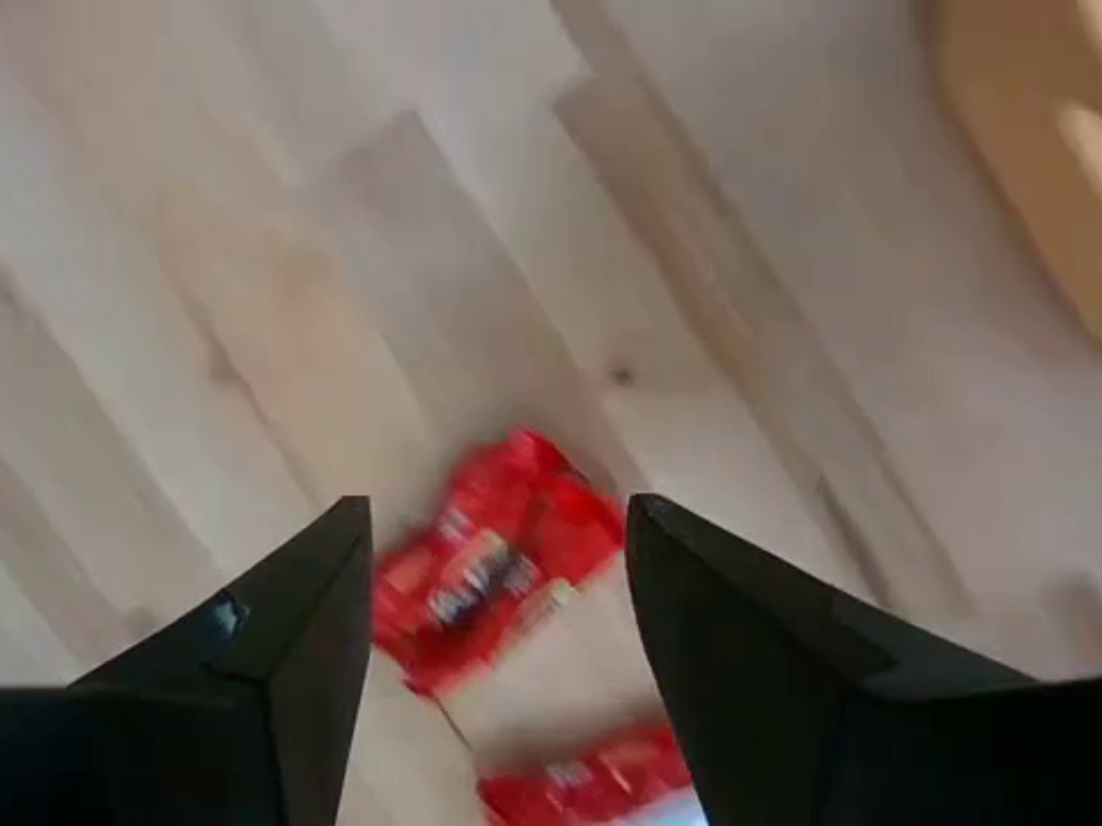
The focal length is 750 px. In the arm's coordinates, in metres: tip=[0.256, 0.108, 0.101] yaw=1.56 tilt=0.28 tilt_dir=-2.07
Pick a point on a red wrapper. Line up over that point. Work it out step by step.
Red wrapper: pixel (487, 563)
Where the gripper would land: (581, 391)
Offset right in the picture ≈ -0.022 m
Offset up in the picture ≈ -0.047 m
Picture right, in the arm's axes = (cos(yaw), sin(yaw)) = (cos(1.56), sin(1.56)) = (0.011, 1.000)
Picture up, in the arm's axes = (-sin(yaw), cos(yaw)) = (-1.000, 0.011)
Move = offset right × picture right + offset up × picture up = -0.022 × (0.011, 1.000) + (-0.047) × (-1.000, 0.011) = (0.047, -0.023) m
Goal = tip + move = (0.256, 0.108) + (0.047, -0.023) = (0.303, 0.085) m
Distance to move = √(0.047² + (-0.023)²) = 0.052 m
Lined up to begin with (within 0.02 m)? 0.052 ≥ 0.02, so no
